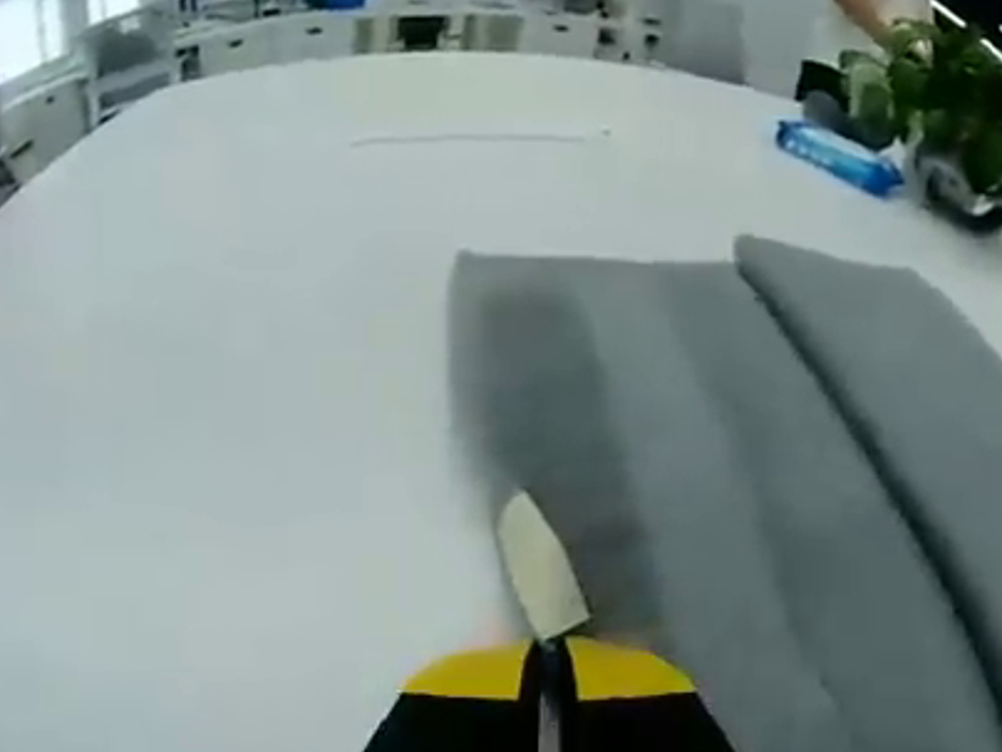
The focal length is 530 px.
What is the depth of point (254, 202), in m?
0.299
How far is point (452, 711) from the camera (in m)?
0.077
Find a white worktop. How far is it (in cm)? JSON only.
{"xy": [145, 388], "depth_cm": 17.8}
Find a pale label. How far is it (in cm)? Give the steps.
Location: (544, 569)
Edge pixels: (507, 576), (567, 551)
Span in the image = sqrt((567 - 507)^2 + (576 - 551)^2) = 65 px
Real span: about 1.8 cm
Distance = focal length * real span / span in the image = 530 * 1.8 / 65 = 14.7 cm
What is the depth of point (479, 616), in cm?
13.7
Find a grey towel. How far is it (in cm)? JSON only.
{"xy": [814, 475], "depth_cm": 18.4}
